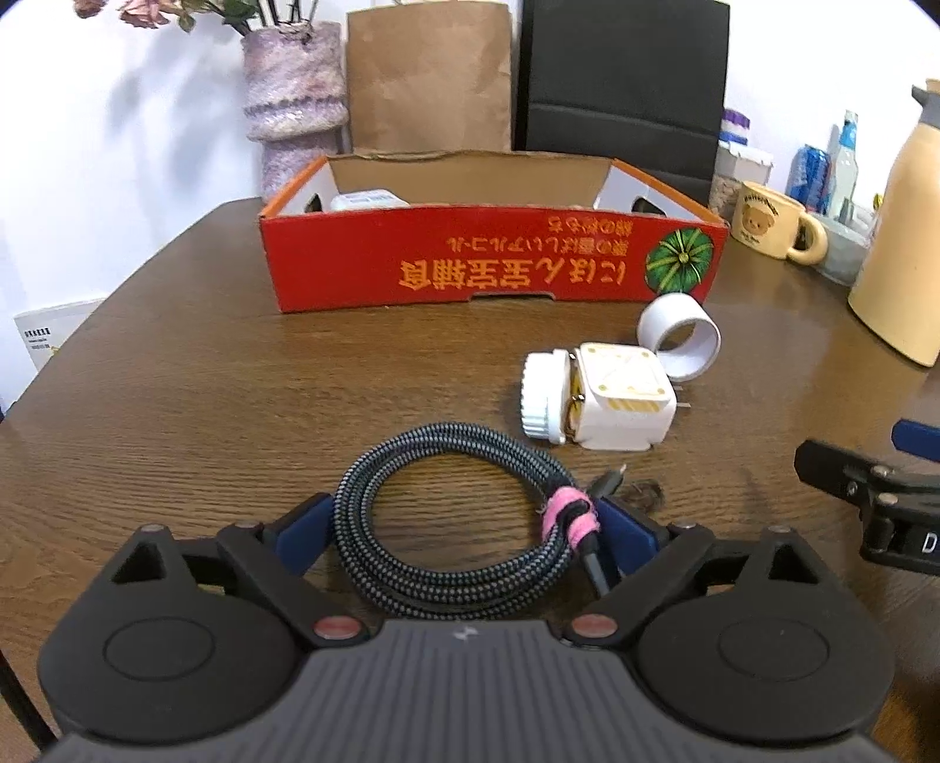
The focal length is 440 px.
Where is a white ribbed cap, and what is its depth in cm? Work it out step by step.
Location: (546, 385)
Edge pixels: (542, 439), (547, 352)
Size in the image = √((547 - 542)² + (439 - 352)²) = 87 px
True size ≈ 3.6 cm
Distance = focal length · true size / size in the image = 440 · 3.6 / 87 = 18.2 cm
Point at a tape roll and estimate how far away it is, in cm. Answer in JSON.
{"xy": [667, 313], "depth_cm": 22.0}
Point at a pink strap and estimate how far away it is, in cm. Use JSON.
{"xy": [563, 496], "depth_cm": 14.9}
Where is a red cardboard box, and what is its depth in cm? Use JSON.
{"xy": [559, 226], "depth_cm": 26.0}
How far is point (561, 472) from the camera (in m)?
0.166
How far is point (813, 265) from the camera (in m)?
0.435
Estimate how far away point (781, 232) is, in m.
0.422
